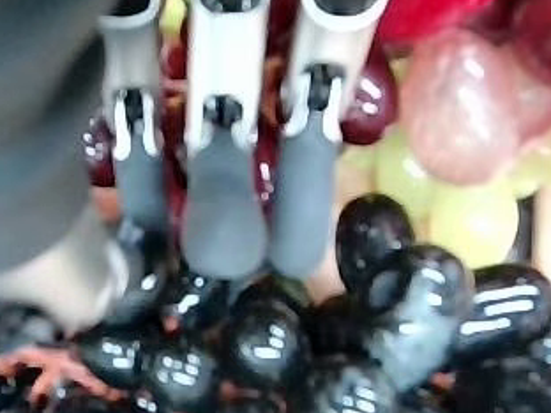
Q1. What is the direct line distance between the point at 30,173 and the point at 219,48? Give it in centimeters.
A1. 5.0 cm.

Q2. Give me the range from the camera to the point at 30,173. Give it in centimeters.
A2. 6.4 cm.

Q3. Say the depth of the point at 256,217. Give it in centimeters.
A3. 11.4 cm.

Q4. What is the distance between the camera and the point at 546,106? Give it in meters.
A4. 0.122 m.

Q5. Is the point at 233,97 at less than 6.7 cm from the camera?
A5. No.

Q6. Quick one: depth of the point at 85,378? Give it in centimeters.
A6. 11.7 cm.

